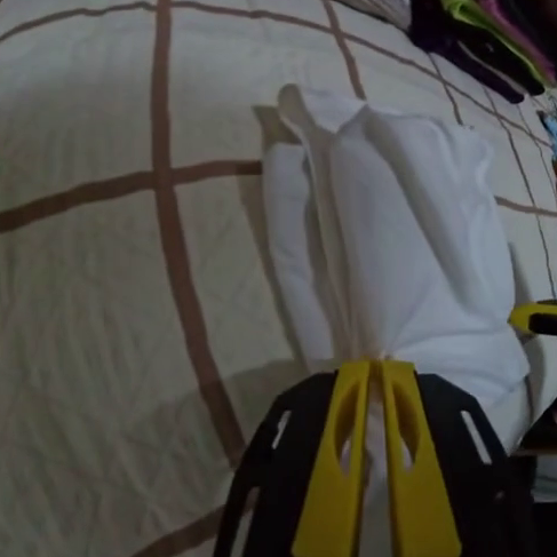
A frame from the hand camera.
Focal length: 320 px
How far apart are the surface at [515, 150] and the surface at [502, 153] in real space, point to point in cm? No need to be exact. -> 10
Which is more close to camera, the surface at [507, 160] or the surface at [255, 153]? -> surface at [255, 153]
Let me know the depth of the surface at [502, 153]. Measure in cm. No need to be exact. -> 52
